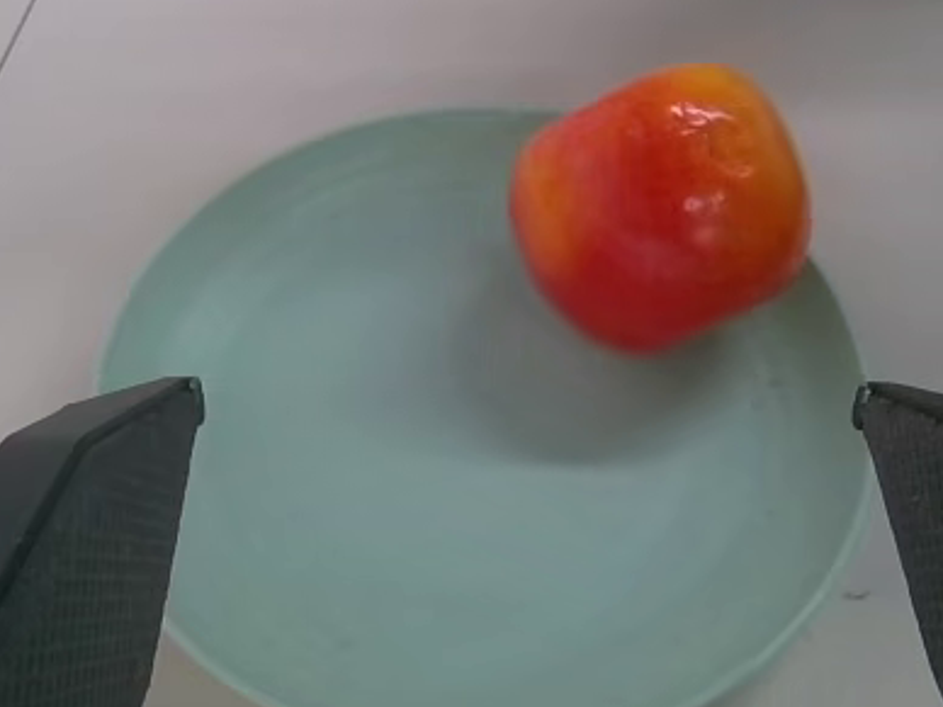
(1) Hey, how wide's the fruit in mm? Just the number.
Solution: 72
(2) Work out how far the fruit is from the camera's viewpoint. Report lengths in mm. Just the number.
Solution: 225
